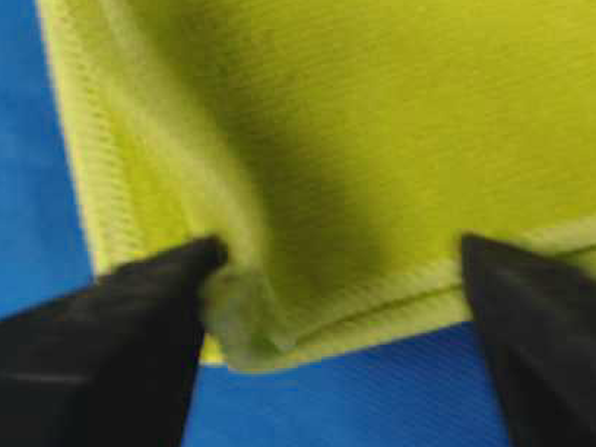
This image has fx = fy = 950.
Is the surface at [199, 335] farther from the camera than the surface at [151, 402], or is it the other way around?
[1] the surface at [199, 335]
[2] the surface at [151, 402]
1
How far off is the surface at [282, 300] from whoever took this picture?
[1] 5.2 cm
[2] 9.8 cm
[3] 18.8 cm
3
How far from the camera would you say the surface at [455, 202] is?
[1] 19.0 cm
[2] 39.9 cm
1
